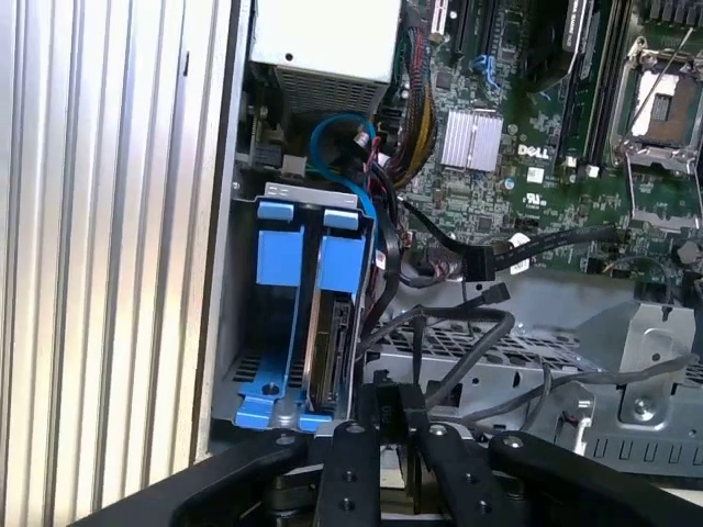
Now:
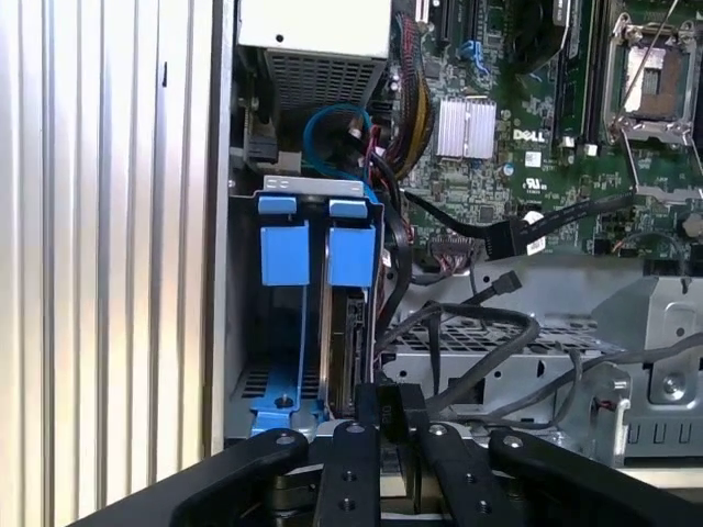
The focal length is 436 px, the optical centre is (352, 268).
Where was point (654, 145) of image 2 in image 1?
[657, 170]
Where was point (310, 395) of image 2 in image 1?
[296, 384]
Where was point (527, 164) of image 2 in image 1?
[529, 179]
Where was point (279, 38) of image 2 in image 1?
[289, 57]
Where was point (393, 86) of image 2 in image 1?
[404, 94]
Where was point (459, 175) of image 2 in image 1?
[461, 184]
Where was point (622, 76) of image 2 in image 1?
[632, 100]
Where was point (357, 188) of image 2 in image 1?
[351, 200]
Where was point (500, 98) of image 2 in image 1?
[508, 113]
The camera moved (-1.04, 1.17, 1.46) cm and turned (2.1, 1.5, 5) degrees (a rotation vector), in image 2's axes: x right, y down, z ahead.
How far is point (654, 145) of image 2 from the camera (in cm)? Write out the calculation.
Match in image 1: (657, 170)
Lens distortion: small
With the camera's turn undone = (657, 170) rotated by (-2.1, -1.5, -5) degrees = (629, 163)
Shift in x = 629 - 654 = -25 px
Pixels from centre = 629 - 352 = 277 px
Depth = (focal length · move right - pixels from centre · move ahead) / shift = (436 · (-1.04) - 277 · 1.46) / (-25) = (-453.44 - 404.42) / (-25) = -857.86 / (-25) = 34.3 cm
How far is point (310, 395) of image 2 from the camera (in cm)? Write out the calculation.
Match in image 1: (296, 384)
Lens distortion: small
With the camera's turn undone = (296, 384) rotated by (-2.1, -1.5, -5) degrees = (295, 407)
Shift in x = 295 - 310 = -15 px
Pixels from centre = 295 - 352 = -57 px
Depth = (focal length · move right - pixels from centre · move ahead) / shift = (436 · (-1.04) - (-57) · 1.46) / (-15) = (-453.44 - (-83.22)) / (-15) = -370.22 / (-15) = 24.7 cm
